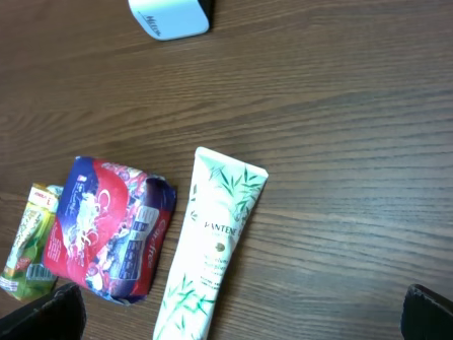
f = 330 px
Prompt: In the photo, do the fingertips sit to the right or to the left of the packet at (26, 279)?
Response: Right

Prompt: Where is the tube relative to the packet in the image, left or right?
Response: Right

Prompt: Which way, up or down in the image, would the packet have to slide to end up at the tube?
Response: Up

